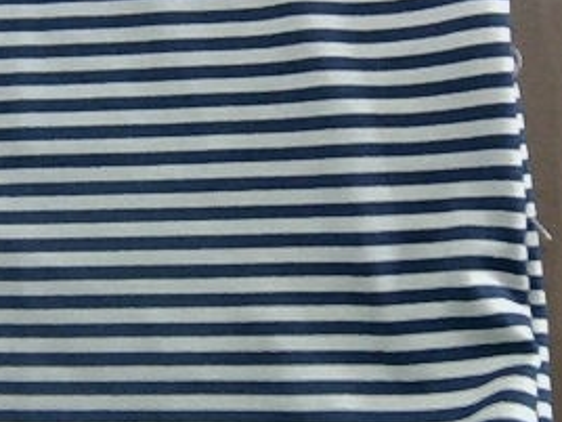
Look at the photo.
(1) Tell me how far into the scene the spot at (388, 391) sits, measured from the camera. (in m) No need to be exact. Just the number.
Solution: 0.21
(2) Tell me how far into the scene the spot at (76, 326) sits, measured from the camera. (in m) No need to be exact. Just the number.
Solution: 0.23
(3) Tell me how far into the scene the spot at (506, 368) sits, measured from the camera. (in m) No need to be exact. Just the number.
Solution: 0.21
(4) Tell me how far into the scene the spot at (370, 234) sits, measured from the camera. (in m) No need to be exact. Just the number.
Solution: 0.22
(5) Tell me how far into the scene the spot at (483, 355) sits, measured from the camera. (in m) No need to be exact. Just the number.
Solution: 0.21
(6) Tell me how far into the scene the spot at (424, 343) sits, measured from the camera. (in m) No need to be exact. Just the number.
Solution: 0.21
